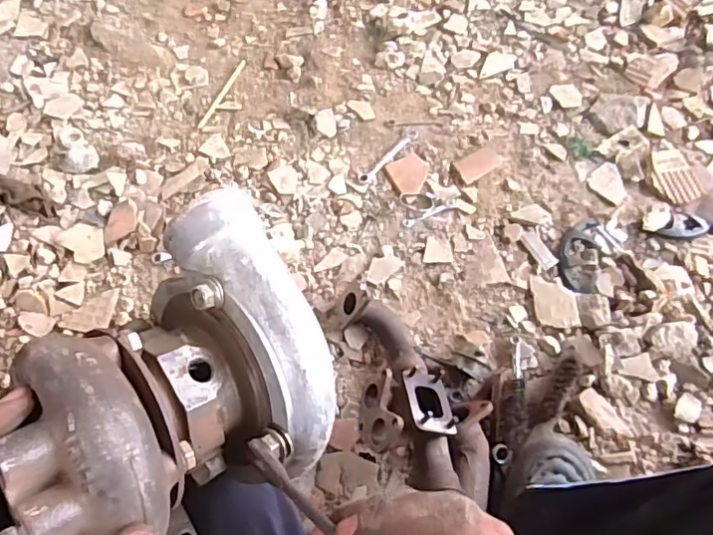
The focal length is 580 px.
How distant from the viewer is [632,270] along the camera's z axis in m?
1.010

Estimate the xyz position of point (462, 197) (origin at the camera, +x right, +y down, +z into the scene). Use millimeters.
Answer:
(187, -124, 1065)

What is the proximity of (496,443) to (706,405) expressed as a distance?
33.8cm

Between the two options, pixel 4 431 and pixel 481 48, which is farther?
pixel 481 48

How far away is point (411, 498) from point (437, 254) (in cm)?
80.4

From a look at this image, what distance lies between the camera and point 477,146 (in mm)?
1125

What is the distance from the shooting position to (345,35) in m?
1.259

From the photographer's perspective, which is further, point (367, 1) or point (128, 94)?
point (367, 1)

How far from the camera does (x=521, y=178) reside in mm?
1101

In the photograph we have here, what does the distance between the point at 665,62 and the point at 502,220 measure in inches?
20.37

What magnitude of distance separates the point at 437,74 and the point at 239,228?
1.040m

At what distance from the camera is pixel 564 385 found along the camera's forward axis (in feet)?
2.858

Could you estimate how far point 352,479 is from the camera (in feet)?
2.733

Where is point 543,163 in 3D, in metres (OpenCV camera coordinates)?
(0.343, -0.192, 1.114)

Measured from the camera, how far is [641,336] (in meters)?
0.937

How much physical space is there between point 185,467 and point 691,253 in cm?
102.2

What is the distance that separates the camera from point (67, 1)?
1.303 m

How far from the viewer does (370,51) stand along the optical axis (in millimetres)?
1237

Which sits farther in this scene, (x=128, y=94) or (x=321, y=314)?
(x=128, y=94)

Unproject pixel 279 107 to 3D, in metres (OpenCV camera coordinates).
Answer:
(-0.158, -0.318, 1.153)

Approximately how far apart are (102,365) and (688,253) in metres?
1.047

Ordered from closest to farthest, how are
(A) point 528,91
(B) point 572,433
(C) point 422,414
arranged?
(C) point 422,414, (B) point 572,433, (A) point 528,91

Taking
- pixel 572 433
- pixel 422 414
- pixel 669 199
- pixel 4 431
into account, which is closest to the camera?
pixel 4 431
